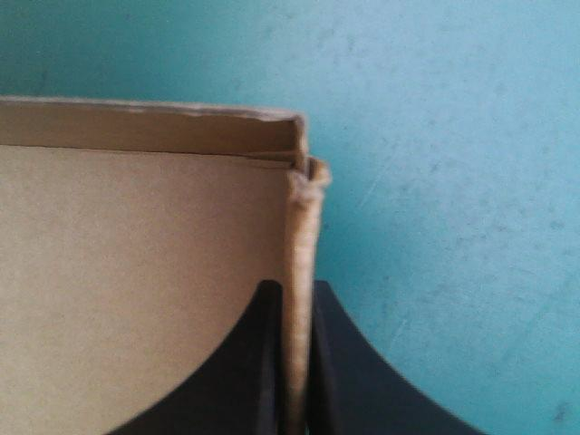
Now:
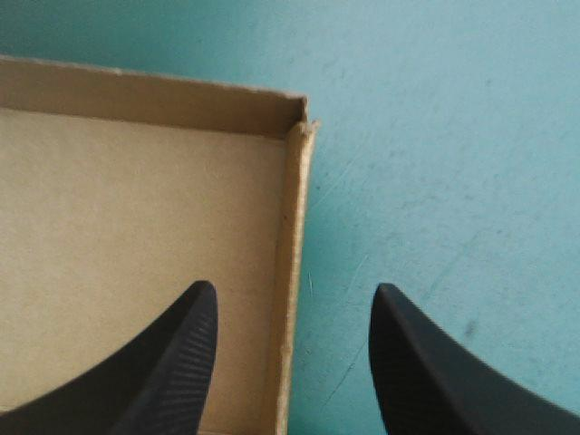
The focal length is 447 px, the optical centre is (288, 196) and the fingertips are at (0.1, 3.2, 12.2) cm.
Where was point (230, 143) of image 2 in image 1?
[198, 170]
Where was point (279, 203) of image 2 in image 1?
[274, 254]
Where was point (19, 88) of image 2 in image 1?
out of view
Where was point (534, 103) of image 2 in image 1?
out of view
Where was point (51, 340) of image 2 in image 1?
out of view
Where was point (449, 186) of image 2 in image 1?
[524, 210]
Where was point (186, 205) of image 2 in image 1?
[142, 262]
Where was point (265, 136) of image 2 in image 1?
[247, 157]
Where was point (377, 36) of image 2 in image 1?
out of view
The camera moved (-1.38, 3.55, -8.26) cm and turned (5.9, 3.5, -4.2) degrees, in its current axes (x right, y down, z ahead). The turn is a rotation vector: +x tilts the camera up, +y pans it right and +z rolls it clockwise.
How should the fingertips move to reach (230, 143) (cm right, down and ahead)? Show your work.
Same point in image 1: (198, 170)
Lens distortion: small
Without the rotation = (198, 170) rotated by (-5.9, -3.5, 4.2) degrees = (170, 208)
Parallax in y = 208 - 143 = 65 px
Pixels from centre = 208 - 196 = 12 px
Depth = (focal length * move down - pixels from centre * move ahead) / parallax = (447 * 3.55 - 12 * (-8.26)) / 65 = (1586.85 - (-99.12)) / 65 = 1685.97 / 65 = 25.9 cm
Right of the camera = (x - centre x) * depth / focal length = (230 - 288) * 25.9 / 447 = -3.4 cm
Down from the camera = (y - centre y) * depth / focal length = (143 - 196) * 25.9 / 447 = -3.1 cm
Offset = (right, down, depth) - fingertips = (-3.4, -3.1, 25.9) - (0.1, 3.2, 12.2) = (-3.5, -6.3, 13.7) cm
Is that point where the fingertips would close? no
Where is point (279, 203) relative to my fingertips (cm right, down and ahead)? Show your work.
Same point in image 1: (274, 254)
Lens distortion: small
Without the rotation = (274, 254) rotated by (-5.9, -3.5, 4.2) degrees = (240, 300)
Parallax in y = 300 - 203 = 97 px
Pixels from centre = 300 - 196 = 104 px
Depth = (focal length * move down - pixels from centre * move ahead) / parallax = (447 * 3.55 - 104 * (-8.26)) / 97 = (1586.85 - (-859.04)) / 97 = 2445.89 / 97 = 25.2 cm
Right of the camera = (x - centre x) * depth / focal length = (279 - 288) * 25.2 / 447 = -0.5 cm
Down from the camera = (y - centre y) * depth / focal length = (203 - 196) * 25.2 / 447 = 0.4 cm
Offset = (right, down, depth) - fingertips = (-0.5, 0.4, 25.2) - (0.1, 3.2, 12.2) = (-0.6, -2.8, 13.0) cm
Is that point where the fingertips would close? no
